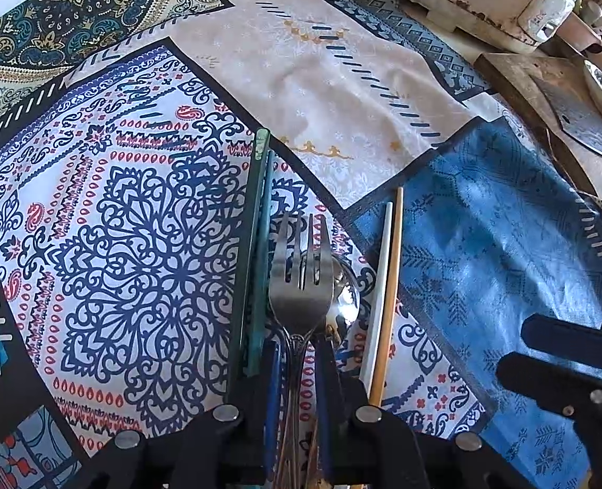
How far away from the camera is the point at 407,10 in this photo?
28.5cm

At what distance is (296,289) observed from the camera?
0.419 ft

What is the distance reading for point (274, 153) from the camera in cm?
16.7

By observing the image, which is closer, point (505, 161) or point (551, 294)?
point (551, 294)

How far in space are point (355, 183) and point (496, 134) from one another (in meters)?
0.126

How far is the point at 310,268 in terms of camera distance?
0.433 ft

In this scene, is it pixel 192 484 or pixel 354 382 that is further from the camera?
pixel 354 382

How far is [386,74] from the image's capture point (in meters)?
0.220

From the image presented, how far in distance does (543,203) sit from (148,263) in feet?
0.877

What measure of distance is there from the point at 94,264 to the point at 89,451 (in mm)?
90

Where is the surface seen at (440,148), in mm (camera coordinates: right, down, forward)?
(94, -67, 199)

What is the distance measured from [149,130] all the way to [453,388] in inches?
8.65

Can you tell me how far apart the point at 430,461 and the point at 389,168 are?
15.7 cm

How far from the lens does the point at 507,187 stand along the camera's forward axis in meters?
0.200

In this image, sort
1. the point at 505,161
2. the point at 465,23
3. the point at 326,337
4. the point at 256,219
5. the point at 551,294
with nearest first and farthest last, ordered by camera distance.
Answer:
1. the point at 326,337
2. the point at 256,219
3. the point at 551,294
4. the point at 505,161
5. the point at 465,23

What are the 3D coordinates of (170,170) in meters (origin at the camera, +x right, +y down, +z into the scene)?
(-0.068, -0.040, 0.158)

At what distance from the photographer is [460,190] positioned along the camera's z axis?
0.584 feet

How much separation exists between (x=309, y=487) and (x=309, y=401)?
1.65 inches

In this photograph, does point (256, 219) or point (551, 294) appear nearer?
point (256, 219)

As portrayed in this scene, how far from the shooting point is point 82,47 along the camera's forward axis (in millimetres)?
189

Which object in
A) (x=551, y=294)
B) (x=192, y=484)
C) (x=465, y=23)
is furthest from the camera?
(x=465, y=23)

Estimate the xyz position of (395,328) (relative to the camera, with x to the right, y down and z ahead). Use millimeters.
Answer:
(46, 40, 148)

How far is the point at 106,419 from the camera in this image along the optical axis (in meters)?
0.108
